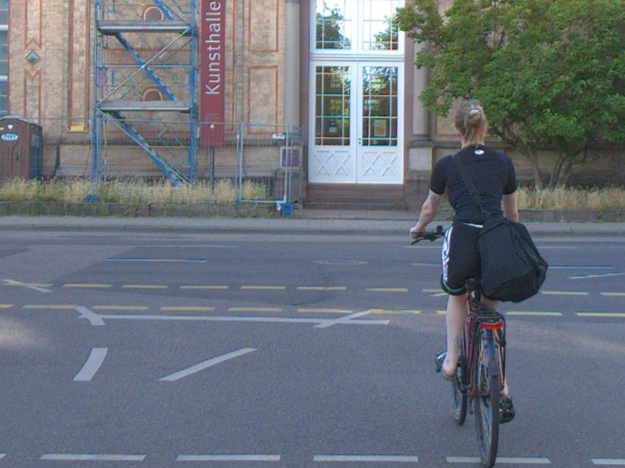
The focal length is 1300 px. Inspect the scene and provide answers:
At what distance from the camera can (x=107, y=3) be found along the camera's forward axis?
117 ft

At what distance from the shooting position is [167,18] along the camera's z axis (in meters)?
35.5

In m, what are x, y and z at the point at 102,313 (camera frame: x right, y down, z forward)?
(-2.05, 0.74, 12.97)

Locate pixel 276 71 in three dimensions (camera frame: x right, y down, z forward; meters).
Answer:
(-1.00, -4.30, 36.01)

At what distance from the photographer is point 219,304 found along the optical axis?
44.8 ft

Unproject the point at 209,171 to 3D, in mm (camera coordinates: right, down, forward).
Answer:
(-2840, -1658, 36077)

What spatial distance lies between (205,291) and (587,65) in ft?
59.9

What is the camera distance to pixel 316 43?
36280 millimetres

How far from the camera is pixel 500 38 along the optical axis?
3563 centimetres

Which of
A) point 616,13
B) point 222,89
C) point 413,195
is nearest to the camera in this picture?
point 616,13

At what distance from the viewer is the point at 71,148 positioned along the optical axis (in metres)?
36.2

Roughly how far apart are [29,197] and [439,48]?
35.3 feet

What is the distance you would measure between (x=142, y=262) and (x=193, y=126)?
51.7 feet

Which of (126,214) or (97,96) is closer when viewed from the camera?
(126,214)

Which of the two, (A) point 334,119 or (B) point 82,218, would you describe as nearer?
(B) point 82,218

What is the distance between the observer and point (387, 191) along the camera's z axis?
3578 cm

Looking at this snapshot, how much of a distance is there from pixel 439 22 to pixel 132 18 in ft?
29.6

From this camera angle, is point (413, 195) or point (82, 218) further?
point (413, 195)

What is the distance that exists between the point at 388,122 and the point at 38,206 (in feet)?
33.0

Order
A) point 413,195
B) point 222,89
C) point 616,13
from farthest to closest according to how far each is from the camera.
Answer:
point 413,195
point 222,89
point 616,13

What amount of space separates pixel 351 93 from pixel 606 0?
26.8 feet

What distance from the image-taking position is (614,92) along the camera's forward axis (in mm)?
31867

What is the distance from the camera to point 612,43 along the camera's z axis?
30.5m
